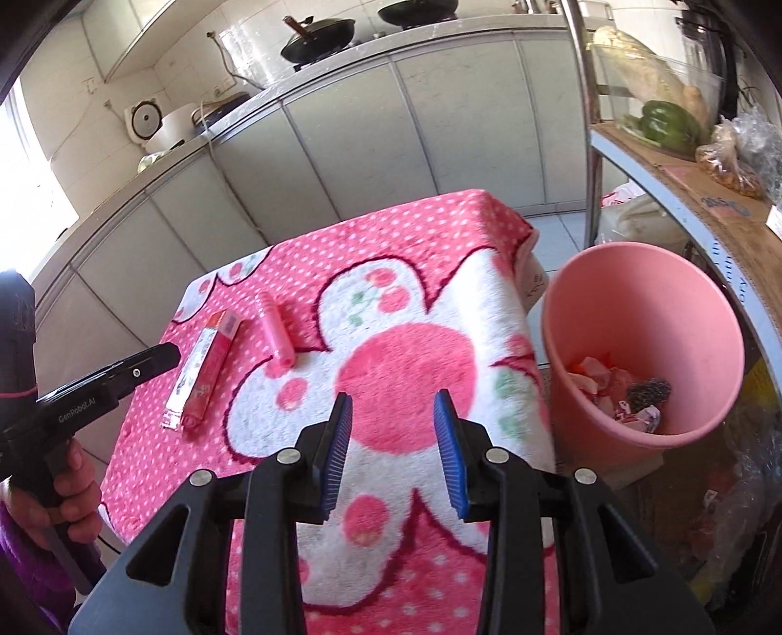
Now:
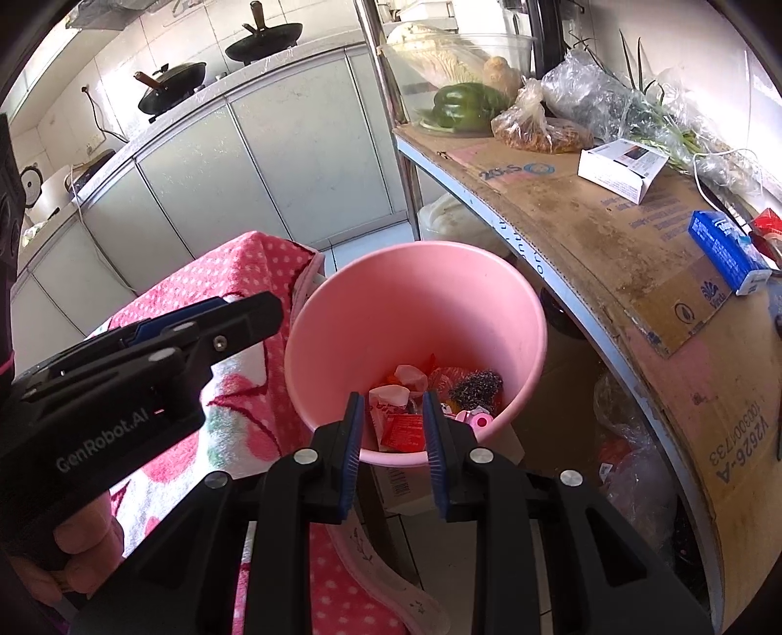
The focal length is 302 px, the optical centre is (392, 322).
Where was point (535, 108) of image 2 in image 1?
[731, 149]
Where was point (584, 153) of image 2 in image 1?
[773, 208]
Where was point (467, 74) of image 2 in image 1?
[667, 93]
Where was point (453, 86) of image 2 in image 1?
[660, 102]
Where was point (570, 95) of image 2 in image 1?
[751, 144]
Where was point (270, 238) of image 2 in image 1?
[495, 201]
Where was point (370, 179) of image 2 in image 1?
[529, 166]
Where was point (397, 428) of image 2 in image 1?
hidden
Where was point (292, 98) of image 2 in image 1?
[460, 70]
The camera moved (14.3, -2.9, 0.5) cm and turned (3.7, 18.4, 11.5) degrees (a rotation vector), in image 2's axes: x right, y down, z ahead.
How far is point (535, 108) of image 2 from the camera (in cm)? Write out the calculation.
Match in image 1: (731, 149)
Lens distortion: too large to triangulate
Estimated depth: about 25.6 cm
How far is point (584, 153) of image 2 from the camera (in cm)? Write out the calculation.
Match in image 1: (773, 208)
Lens distortion: too large to triangulate
Estimated depth: about 19.4 cm
